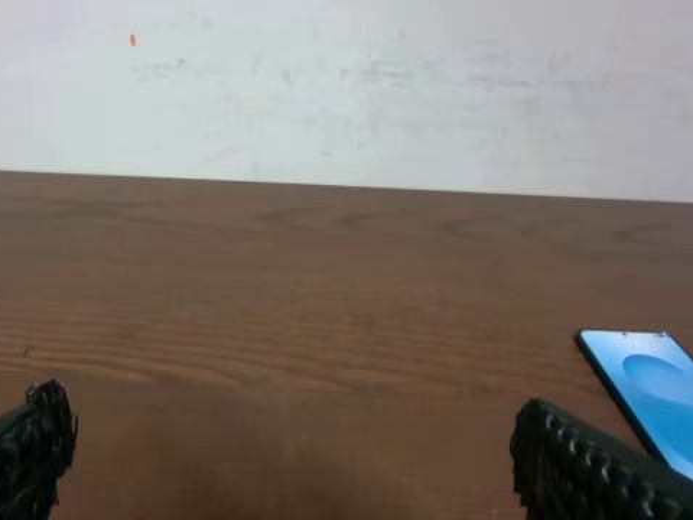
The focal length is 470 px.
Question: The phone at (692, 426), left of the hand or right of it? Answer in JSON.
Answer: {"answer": "right"}

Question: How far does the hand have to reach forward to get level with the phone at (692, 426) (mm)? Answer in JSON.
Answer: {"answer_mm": 148}

